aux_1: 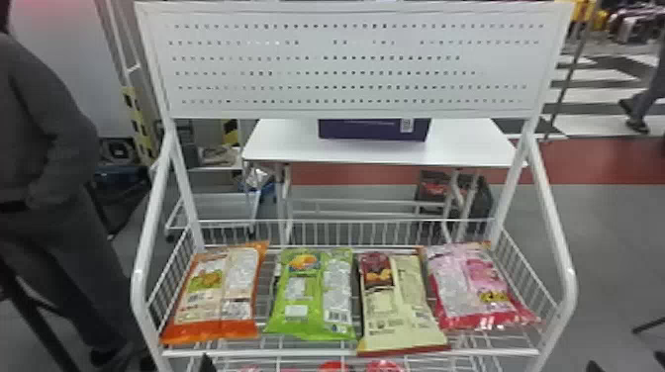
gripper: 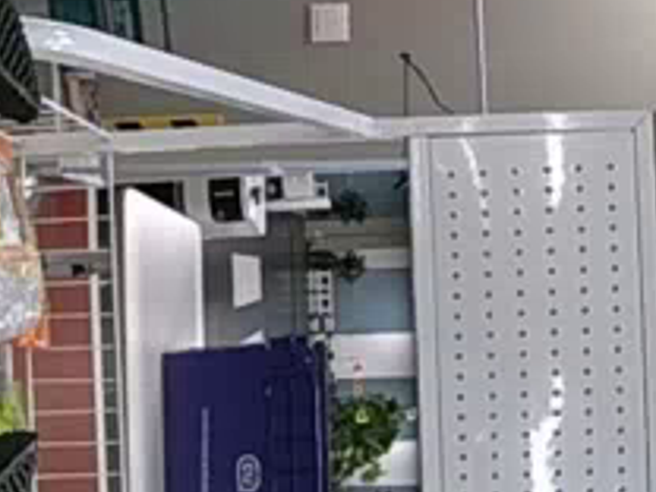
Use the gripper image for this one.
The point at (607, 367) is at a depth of 21.1 in.
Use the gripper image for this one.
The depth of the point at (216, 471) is 54.0 in.
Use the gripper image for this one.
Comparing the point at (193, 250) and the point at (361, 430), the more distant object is the point at (361, 430).
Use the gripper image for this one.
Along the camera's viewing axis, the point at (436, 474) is 21.2 in out.
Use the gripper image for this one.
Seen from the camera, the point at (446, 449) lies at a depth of 21.2 in.
